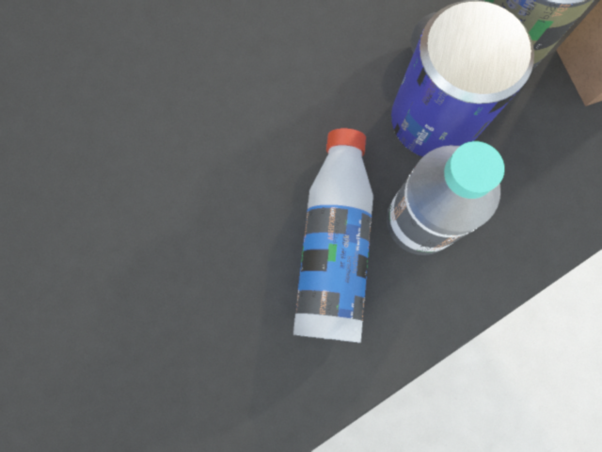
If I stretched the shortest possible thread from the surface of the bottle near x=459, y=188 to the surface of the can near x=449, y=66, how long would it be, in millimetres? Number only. 24
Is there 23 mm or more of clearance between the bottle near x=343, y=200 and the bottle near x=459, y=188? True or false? False.
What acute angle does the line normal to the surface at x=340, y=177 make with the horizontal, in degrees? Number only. 68
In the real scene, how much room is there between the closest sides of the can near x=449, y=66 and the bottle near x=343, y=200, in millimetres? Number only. 31
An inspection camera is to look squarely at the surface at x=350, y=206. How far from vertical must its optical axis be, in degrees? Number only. 15
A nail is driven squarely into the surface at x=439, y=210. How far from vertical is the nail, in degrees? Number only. 59
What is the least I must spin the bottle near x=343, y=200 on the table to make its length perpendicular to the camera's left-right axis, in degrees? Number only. 5
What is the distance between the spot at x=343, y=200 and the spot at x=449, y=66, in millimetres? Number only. 113
